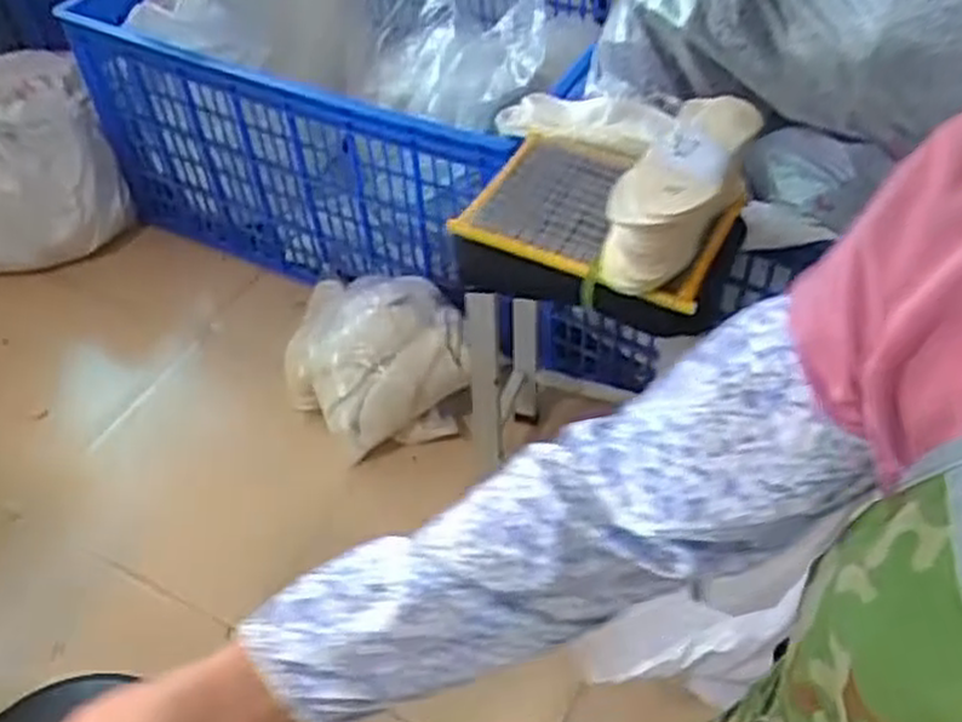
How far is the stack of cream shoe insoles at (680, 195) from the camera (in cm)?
109.1
